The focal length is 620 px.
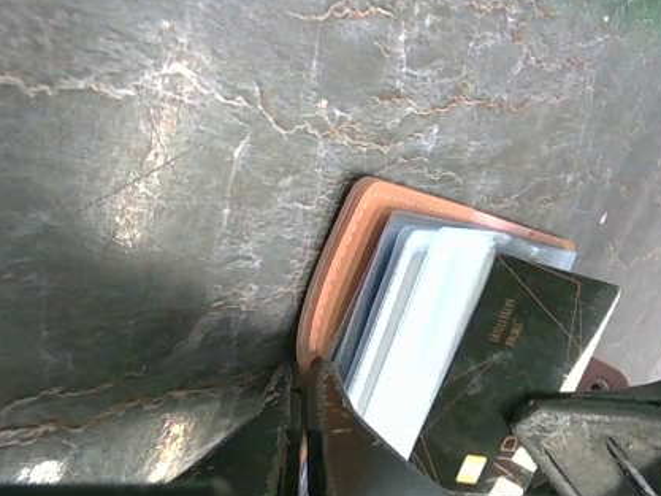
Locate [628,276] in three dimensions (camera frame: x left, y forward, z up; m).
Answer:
(-0.180, 0.378, -0.018)

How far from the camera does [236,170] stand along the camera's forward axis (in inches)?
4.39

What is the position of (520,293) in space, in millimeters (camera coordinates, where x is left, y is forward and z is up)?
(-59, 196, -15)

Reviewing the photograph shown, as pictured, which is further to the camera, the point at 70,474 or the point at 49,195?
the point at 70,474

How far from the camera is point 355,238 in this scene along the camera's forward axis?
0.143 meters

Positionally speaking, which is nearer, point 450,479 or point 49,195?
point 49,195

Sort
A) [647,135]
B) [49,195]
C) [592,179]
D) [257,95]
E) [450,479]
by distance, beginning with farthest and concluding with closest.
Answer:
1. [647,135]
2. [592,179]
3. [450,479]
4. [257,95]
5. [49,195]

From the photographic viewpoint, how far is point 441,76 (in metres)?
0.147

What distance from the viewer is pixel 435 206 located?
0.543ft

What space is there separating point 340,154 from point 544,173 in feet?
0.363

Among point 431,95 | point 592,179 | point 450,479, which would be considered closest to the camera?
point 431,95

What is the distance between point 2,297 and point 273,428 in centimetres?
4.6

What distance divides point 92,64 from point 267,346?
0.242 feet

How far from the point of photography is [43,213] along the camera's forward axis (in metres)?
0.088

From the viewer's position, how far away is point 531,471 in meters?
0.210

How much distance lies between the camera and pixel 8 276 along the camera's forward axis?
0.286ft

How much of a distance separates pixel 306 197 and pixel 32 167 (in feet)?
0.188

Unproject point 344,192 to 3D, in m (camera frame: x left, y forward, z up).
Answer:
(-0.003, 0.137, 0.012)

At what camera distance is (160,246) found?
105mm

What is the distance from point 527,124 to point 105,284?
0.137 m

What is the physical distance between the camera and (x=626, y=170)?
0.282 metres

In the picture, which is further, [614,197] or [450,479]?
[614,197]

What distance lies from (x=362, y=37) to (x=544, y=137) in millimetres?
102
